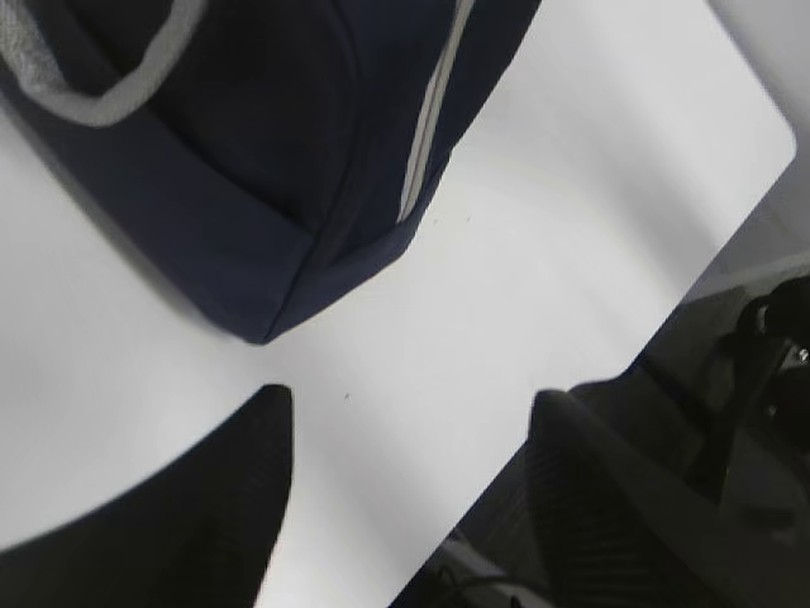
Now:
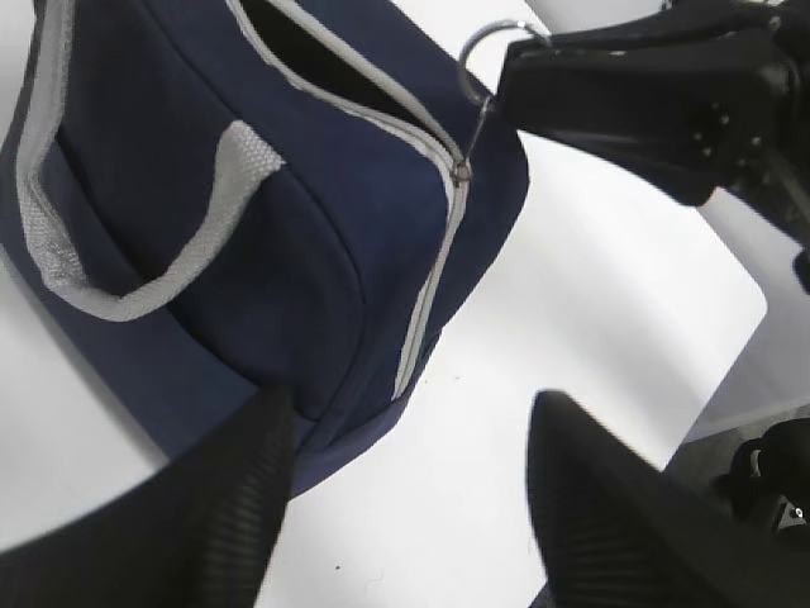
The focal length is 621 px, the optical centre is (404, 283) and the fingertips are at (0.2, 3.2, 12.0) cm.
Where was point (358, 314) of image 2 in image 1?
[353, 93]
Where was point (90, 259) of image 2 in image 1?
[66, 59]
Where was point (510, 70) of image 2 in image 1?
out of view
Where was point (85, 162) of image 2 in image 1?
out of view
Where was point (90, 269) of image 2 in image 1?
[67, 71]
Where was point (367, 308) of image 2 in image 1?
[363, 92]
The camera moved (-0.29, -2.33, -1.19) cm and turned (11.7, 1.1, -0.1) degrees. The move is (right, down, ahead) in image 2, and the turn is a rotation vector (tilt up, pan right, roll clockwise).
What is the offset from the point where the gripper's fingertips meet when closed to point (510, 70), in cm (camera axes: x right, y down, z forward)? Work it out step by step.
Same point in image 1: out of view, so can't triangulate
Depth by eye ≈ 18.8 cm
Right of the camera = (x - centre x) × depth / focal length = (510 - 404) × 18.8 / 621 = 3.2 cm
Down from the camera = (y - centre y) × depth / focal length = (70 - 283) × 18.8 / 621 = -6.4 cm
Offset = (right, down, depth) - fingertips = (3.2, -6.4, 18.8) - (0.2, 3.2, 12.0) = (3.0, -9.6, 6.8) cm
Would closing now pinch that exact spot? no
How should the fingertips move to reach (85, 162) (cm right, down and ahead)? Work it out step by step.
Same point in image 1: out of view, so can't triangulate
Depth by eye ≈ 24.3 cm
Right of the camera ≈ -12.3 cm
Down from the camera ≈ -4.7 cm
Offset = (right, down, depth) - fingertips = (-12.3, -4.7, 24.3) - (0.2, 3.2, 12.0) = (-12.5, -7.9, 12.3) cm
Would closing now pinch that exact spot? no
